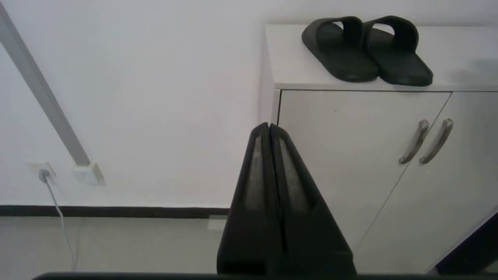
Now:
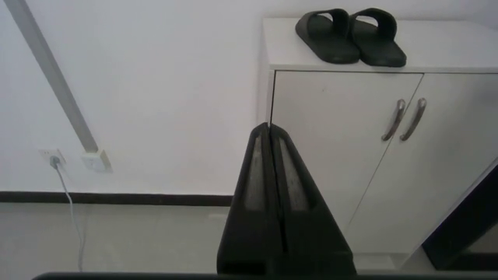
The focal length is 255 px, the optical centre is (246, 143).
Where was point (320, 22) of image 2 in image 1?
[329, 30]
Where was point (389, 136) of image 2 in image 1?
[409, 159]
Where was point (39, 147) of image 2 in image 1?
[26, 160]
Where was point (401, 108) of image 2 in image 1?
[424, 129]
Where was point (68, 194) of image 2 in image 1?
[58, 208]
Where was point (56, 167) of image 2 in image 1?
[45, 181]
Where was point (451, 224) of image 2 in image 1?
[467, 243]
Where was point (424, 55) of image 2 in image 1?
[450, 69]
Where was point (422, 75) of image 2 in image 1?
[450, 93]
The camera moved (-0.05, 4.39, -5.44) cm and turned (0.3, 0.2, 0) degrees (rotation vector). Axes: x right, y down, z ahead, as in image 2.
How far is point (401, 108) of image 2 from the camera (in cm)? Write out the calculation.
Match in image 1: (424, 129)
Lens distortion: small
With the camera's turn undone = (424, 129) rotated by (-0.3, -0.2, 0) degrees = (423, 130)
Parallax in x = 423 - 401 = 22 px
Pixels from centre = 423 - 246 = 177 px
Depth = (focal length * move right - pixels from centre * move ahead) / parallax = (255 * (-0.05) - 177 * (-5.44)) / 22 = (-12.75 - (-962.88)) / 22 = 950.13 / 22 = 43.2 cm
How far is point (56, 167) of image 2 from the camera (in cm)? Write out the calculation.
Match in image 1: (45, 181)
Lens distortion: small
With the camera's turn undone = (45, 181) rotated by (-0.3, -0.2, 0) degrees = (43, 182)
Parallax in y = 182 - 167 = 15 px
Pixels from centre = 182 - 143 = 39 px
Depth = (focal length * move down - pixels from centre * move ahead) / parallax = (255 * 4.39 - 39 * (-5.44)) / 15 = (1119.45 - (-212.16)) / 15 = 1331.61 / 15 = 88.8 cm
